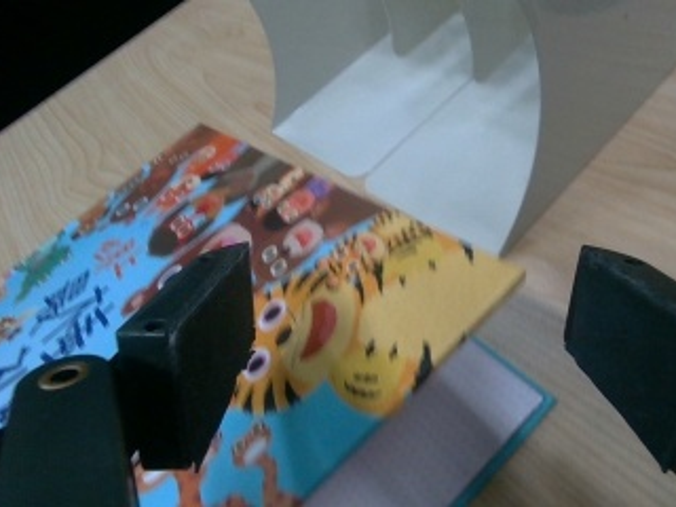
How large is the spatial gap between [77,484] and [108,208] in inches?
10.50

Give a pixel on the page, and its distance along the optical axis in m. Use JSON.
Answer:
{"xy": [446, 434], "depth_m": 0.140}

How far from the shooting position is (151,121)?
360 mm

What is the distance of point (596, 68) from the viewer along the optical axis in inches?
5.89

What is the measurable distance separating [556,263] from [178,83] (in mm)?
337

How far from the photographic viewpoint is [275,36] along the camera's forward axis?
260 millimetres

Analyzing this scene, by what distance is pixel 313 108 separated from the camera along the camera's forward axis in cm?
28.2

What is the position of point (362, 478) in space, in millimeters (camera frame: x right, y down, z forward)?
(8, 69, 139)

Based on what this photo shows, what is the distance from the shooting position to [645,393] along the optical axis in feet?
0.240

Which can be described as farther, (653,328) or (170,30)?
(170,30)

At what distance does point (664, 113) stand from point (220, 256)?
194mm

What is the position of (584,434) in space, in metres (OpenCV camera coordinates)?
(0.072, 0.053, 0.130)

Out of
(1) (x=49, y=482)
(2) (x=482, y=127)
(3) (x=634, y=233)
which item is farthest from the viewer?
(2) (x=482, y=127)

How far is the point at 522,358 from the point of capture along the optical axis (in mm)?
149

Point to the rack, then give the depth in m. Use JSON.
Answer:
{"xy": [571, 117], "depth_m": 0.154}

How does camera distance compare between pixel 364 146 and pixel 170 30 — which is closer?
pixel 364 146

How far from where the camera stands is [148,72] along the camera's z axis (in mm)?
422

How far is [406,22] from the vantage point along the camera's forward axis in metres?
0.267

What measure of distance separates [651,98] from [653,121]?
1.6 centimetres
